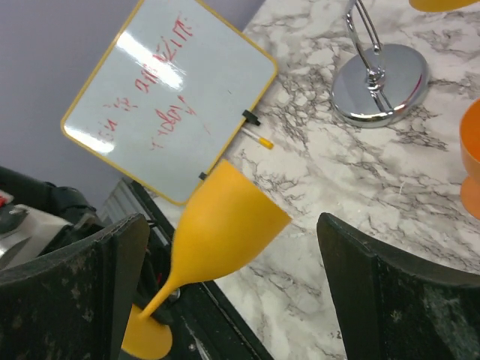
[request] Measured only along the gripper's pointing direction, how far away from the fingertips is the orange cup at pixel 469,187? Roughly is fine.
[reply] 15 cm.
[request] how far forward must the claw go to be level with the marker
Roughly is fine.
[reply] 34 cm.
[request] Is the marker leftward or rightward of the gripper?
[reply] Right.
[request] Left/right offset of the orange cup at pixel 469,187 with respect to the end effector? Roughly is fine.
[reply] 29 cm to the right.
